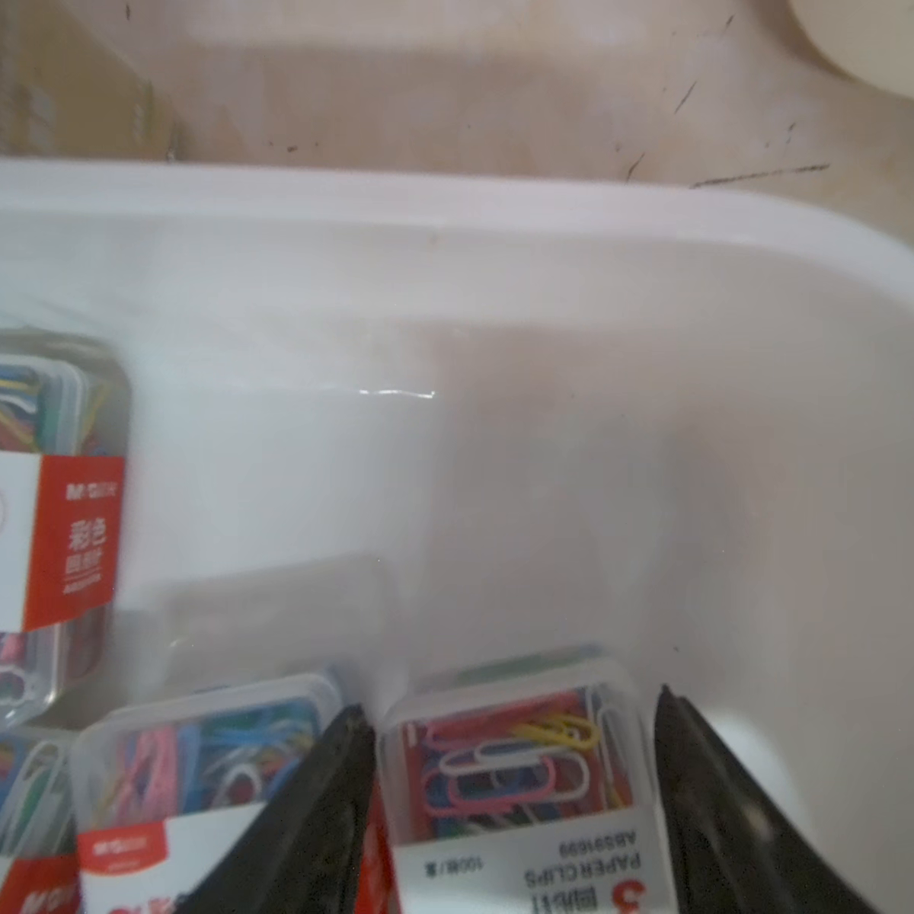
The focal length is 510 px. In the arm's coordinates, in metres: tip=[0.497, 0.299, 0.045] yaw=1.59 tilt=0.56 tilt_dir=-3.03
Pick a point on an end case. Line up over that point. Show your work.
End case: pixel (512, 771)
Going straight down, the gripper lands at: (521, 723)
Offset right in the image ≈ -0.002 m
Offset up in the image ≈ -0.008 m
Image right, in the arm's axes = (cos(yaw), sin(yaw)) = (cos(1.59), sin(1.59)) = (-0.019, 1.000)
Image up, in the arm's axes = (-sin(yaw), cos(yaw)) = (-1.000, -0.019)
Move = offset right * image right + offset up * image up = -0.002 * (-0.019, 1.000) + (-0.008) * (-1.000, -0.019) = (0.008, -0.002) m
New position = tip + move = (0.497, 0.299) + (0.008, -0.002) = (0.505, 0.297) m
Length of the move = sqrt(0.008^2 + (-0.002)^2) = 0.008 m
Already lined up (within 0.02 m)? 0.008 < 0.02, so yes
